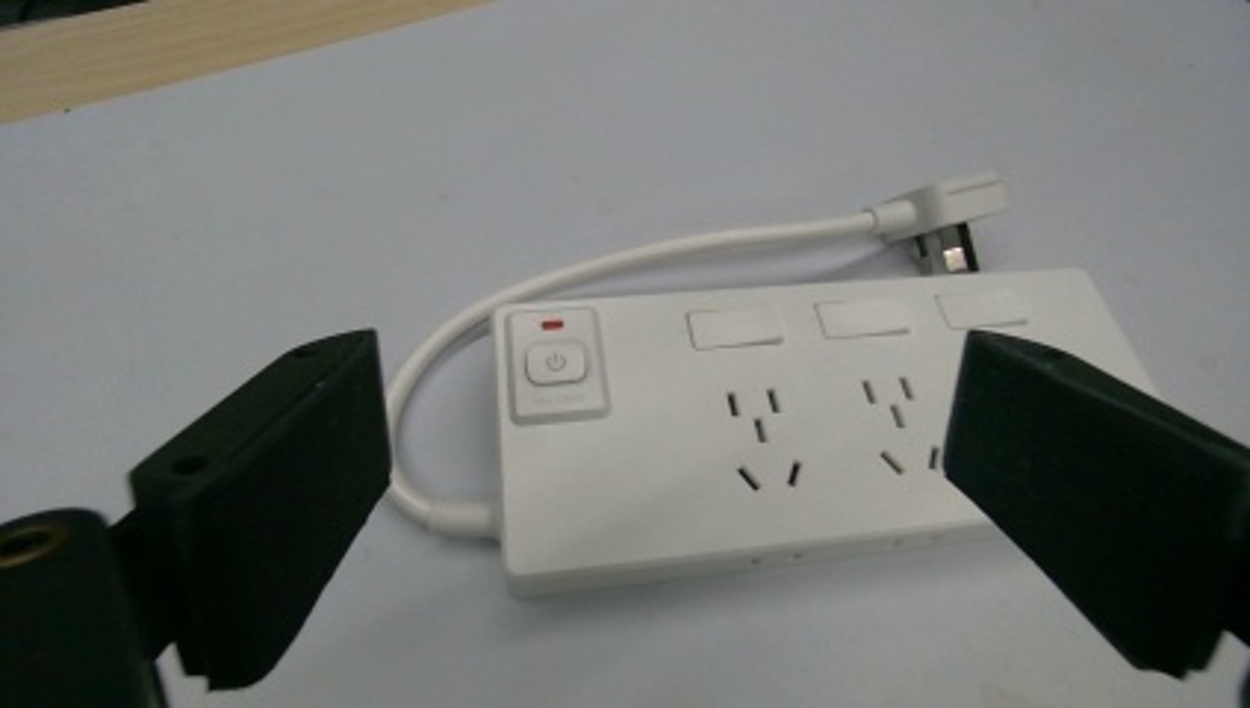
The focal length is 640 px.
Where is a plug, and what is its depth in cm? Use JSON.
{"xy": [927, 213], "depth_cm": 23.4}
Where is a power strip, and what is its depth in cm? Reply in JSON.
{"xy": [723, 420], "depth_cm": 19.0}
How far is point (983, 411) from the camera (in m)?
0.092
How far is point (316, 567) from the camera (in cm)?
7.7
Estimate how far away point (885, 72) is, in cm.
31.7
